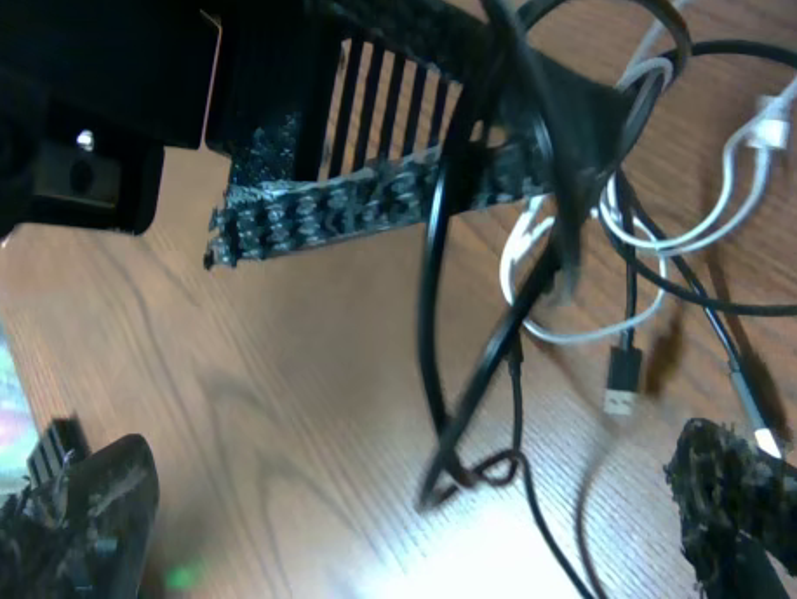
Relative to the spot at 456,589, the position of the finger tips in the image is higher.
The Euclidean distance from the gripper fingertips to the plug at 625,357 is 0.233 m.
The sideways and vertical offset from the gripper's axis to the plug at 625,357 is 0.118 m right and 0.087 m down.
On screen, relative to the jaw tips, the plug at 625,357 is higher.
